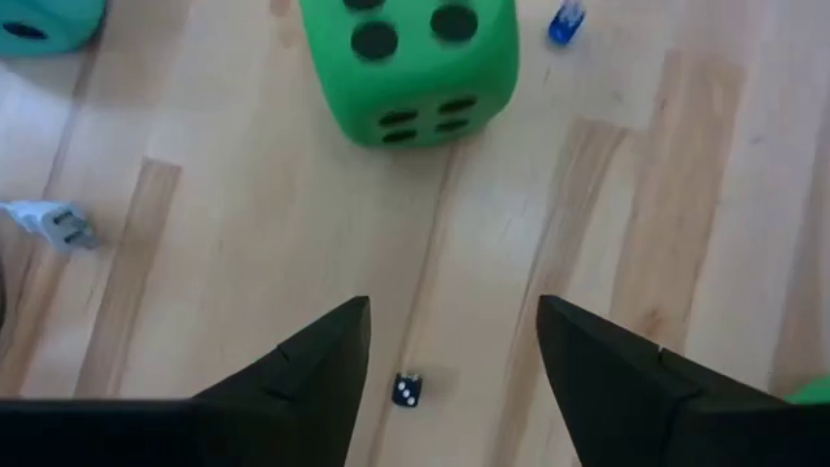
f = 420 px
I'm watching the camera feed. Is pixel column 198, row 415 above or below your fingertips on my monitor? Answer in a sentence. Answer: Pixel column 198, row 415 appears below the fingertips in the picture.
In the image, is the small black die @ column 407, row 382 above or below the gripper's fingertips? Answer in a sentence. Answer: In the image, the small black die @ column 407, row 382 is below the gripper's fingertips.
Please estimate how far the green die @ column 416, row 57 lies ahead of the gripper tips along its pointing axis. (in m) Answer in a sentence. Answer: The fingertips would come level with the green die @ column 416, row 57 after a forward move of 0.063 metres.
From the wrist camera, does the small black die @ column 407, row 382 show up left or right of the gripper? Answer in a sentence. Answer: The small black die @ column 407, row 382 lies to the gripper's left.
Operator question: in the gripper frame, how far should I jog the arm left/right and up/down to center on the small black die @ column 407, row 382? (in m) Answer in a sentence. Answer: To line the gripper up with the small black die @ column 407, row 382 in its own frame, it should move 0.016 metres left and 0.087 metres down.
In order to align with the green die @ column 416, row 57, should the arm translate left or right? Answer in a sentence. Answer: For alignment with the green die @ column 416, row 57, the direction of travel is left.
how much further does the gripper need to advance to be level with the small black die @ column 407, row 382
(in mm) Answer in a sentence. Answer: The gripper's remaining advance to be level with the small black die @ column 407, row 382 is 79 millimetres.
